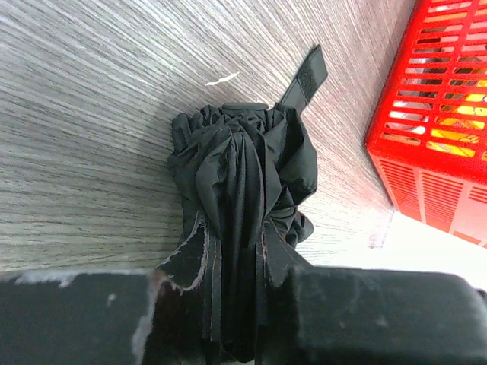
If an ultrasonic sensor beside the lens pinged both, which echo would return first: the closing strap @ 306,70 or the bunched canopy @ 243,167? The bunched canopy
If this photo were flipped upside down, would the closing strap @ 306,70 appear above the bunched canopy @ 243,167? No
